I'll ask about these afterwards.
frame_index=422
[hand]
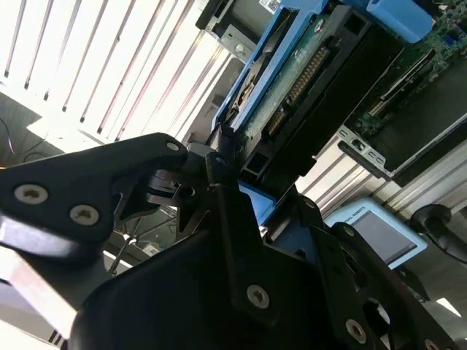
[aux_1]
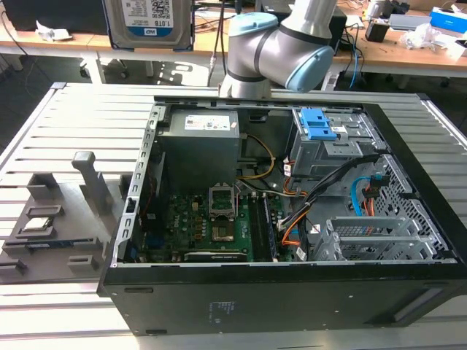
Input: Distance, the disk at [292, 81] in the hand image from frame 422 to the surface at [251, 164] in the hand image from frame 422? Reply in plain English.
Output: I'd say 3.8 centimeters.
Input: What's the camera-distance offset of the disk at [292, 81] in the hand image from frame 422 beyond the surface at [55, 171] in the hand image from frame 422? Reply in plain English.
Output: It's 4.0 centimeters deeper.
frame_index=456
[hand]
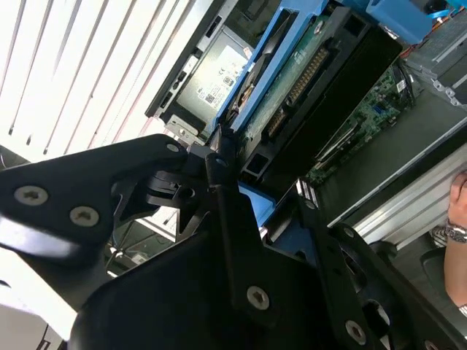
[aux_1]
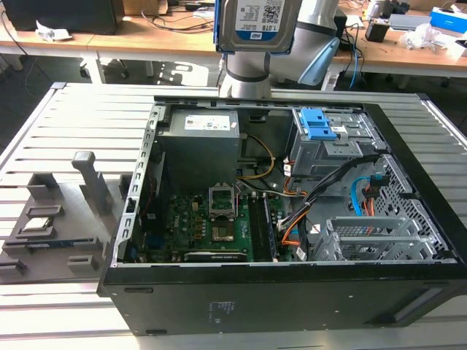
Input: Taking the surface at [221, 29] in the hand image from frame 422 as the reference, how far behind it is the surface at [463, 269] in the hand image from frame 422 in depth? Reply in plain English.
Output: by 147.2 centimeters
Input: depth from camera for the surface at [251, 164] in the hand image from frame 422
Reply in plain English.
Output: Maybe 12.6 centimeters.
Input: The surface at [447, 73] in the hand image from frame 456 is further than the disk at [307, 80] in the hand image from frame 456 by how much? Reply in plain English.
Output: 24.6 centimeters more distance.
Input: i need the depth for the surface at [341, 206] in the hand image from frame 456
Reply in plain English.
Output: I'd say 48.0 centimeters.
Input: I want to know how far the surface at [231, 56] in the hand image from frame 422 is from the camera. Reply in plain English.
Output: Close to 51.4 centimeters.
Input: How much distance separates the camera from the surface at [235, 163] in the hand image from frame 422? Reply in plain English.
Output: Its depth is about 12.4 centimeters.
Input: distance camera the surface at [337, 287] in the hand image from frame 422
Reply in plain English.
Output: Close to 8.1 centimeters.
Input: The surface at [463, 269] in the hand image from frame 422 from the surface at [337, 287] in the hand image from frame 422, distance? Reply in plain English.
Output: I get 231.8 centimeters.
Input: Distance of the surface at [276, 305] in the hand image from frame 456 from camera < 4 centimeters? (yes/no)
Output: No
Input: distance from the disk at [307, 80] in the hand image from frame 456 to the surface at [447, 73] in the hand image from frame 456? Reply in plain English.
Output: ~35.4 centimeters
